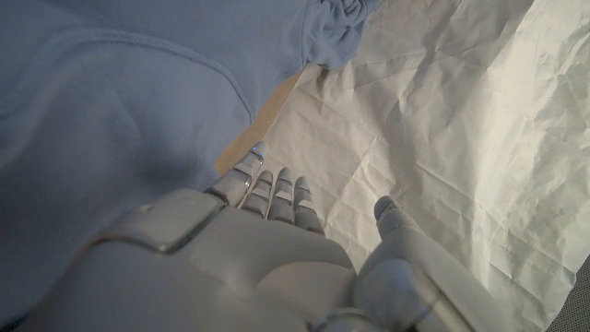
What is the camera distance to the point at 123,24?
0.333ft

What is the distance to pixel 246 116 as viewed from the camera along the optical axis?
283 mm

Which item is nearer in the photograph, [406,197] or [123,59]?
[123,59]

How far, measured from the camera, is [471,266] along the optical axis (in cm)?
49.4

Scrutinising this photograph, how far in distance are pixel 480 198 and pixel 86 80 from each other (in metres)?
0.660

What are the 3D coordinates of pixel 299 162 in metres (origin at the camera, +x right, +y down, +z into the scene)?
(0.001, -0.026, 0.545)

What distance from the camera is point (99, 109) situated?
0.371ft

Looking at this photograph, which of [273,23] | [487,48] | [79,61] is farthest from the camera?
[487,48]

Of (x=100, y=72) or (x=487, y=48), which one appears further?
(x=487, y=48)

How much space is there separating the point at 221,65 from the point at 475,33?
0.594 meters

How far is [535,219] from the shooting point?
1.664 ft

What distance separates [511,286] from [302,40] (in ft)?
2.392

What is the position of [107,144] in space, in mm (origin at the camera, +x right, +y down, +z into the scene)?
(-120, -17, 128)

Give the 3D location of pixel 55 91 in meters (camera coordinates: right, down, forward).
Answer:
(-0.112, -0.035, 0.094)

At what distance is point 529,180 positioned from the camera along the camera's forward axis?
0.508 meters

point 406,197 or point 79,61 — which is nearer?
point 79,61

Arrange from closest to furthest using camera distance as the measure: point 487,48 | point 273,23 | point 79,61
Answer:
point 79,61, point 273,23, point 487,48

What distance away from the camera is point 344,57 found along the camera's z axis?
49.9cm

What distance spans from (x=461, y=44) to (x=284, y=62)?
0.454 metres

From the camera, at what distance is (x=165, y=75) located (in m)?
0.136

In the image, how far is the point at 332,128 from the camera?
0.542m

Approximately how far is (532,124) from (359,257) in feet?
1.713

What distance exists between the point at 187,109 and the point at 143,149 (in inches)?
1.70
